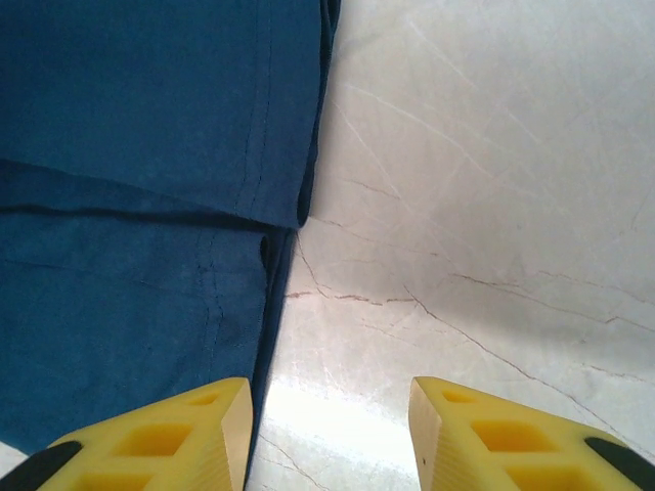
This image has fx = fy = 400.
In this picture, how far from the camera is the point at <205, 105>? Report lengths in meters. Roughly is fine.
The depth is 0.16 m.

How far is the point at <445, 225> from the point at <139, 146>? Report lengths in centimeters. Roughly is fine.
Just about 13 cm.

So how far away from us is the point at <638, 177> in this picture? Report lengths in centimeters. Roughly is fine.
Depth: 12 cm.

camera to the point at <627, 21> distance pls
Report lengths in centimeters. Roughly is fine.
About 12 cm.

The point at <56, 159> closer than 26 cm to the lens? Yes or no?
Yes.

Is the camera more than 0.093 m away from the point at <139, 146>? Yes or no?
Yes.

